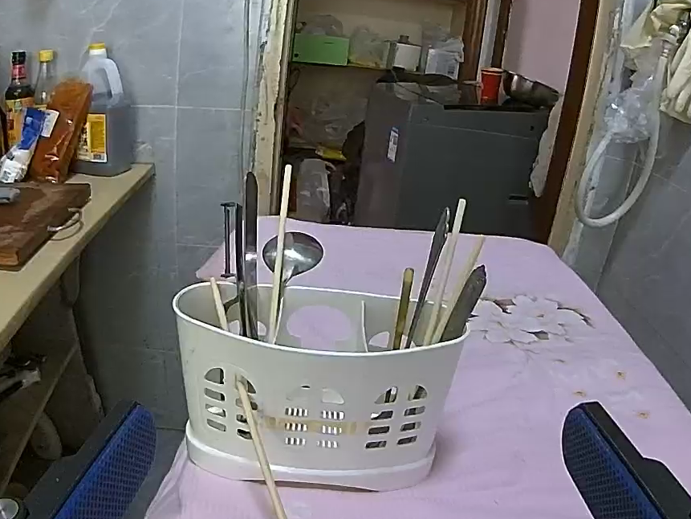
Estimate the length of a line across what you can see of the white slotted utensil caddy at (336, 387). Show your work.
True span ≈ 17.3 cm
Edge pixels: (184, 376), (446, 396)
Apparent span = sqrt((446 - 184)^2 + (396 - 376)^2) = 263 px
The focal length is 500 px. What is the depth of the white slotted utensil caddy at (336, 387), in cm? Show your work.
Depth = focal length * true span / apparent span = 500 * 17.3 / 263 = 32.9 cm
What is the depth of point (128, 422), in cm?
9.5
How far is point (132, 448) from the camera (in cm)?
9.4
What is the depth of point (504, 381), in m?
0.468
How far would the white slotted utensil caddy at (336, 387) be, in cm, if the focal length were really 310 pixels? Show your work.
Depth = focal length * true span / apparent span = 310 * 17.3 / 263 = 20.4 cm
